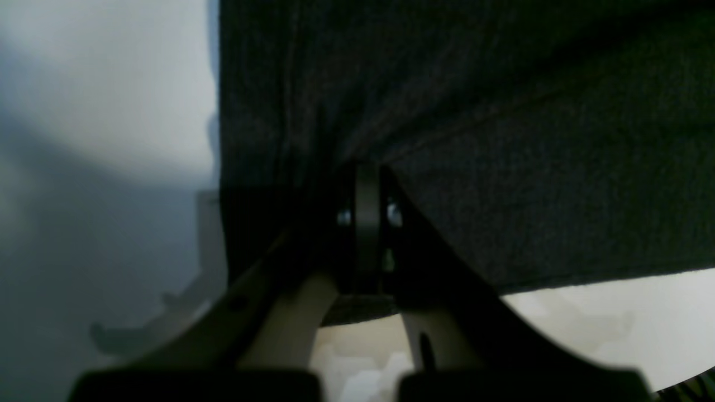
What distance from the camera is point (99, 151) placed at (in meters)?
0.11

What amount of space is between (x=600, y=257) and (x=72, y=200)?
0.22 m

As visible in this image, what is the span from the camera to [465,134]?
0.12 meters

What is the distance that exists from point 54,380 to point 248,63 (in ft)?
0.60

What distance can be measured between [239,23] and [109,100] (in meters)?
0.06

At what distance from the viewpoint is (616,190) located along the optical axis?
0.12 m

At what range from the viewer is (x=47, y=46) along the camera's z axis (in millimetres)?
103

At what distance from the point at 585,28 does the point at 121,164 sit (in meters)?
0.18

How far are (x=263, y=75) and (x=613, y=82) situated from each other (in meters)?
0.13

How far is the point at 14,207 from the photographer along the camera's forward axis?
0.12 m

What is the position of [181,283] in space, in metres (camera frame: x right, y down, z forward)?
(-0.077, 0.034, 0.128)

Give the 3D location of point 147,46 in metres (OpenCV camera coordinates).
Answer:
(-0.073, -0.053, 0.102)

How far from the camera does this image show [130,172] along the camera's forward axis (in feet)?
0.38

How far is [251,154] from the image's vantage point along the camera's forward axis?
108 millimetres

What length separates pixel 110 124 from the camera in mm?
110

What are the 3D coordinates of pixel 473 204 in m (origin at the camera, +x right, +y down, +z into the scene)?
(0.044, 0.000, 0.122)

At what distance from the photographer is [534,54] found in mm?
115

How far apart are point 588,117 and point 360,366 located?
5.61 inches
